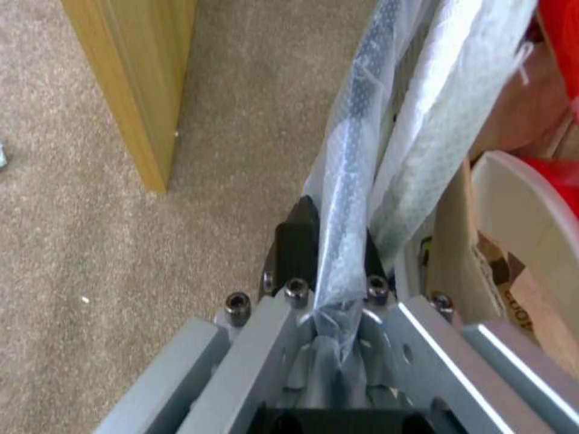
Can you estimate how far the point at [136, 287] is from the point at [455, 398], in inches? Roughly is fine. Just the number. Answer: 13
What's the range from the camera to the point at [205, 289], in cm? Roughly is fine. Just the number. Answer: 34
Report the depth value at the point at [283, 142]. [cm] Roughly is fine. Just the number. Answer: 42
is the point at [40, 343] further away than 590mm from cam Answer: No
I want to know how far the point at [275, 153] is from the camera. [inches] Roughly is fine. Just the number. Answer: 16
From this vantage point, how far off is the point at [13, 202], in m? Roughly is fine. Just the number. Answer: 0.34
